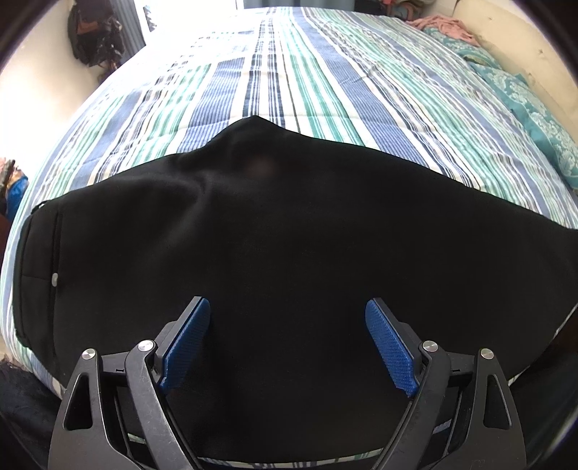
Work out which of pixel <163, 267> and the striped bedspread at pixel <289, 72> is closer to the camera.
Pixel <163, 267>.

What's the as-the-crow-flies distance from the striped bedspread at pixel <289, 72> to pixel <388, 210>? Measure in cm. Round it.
Approx. 30 cm.

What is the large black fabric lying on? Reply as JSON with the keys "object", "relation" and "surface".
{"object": "black fabric", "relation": "on", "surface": "striped bedspread"}

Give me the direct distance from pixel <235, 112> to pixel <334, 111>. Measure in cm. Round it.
Approx. 12 cm.

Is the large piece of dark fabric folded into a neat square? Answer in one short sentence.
No, it is spread out in an irregular shape.

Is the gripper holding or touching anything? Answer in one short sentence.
No, the gripper's jaws are open and don't appear to be holding anything.

